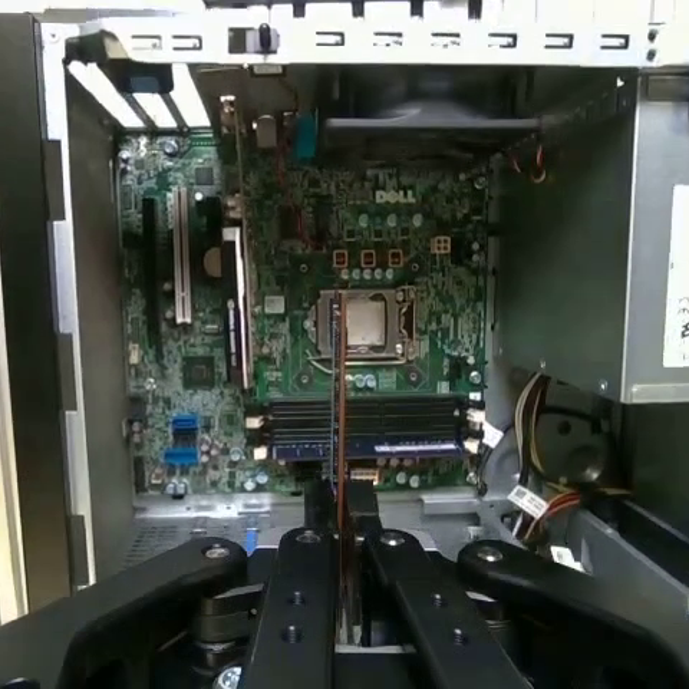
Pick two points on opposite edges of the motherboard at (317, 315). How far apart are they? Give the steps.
True size ~ 24.3 cm
Endpoints: (125, 315), (484, 315)
Size in the image = 484 - 125 = 359 px
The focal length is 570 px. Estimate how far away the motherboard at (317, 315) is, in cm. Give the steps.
Distance = focal length * true size / size in the image = 570 * 24.3 / 359 = 38.6 cm
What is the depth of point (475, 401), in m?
0.382
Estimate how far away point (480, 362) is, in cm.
39.3
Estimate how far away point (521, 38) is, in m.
0.215
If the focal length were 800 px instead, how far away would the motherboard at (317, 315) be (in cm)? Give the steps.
Distance = focal length * true size / size in the image = 800 * 24.3 / 359 = 54.2 cm
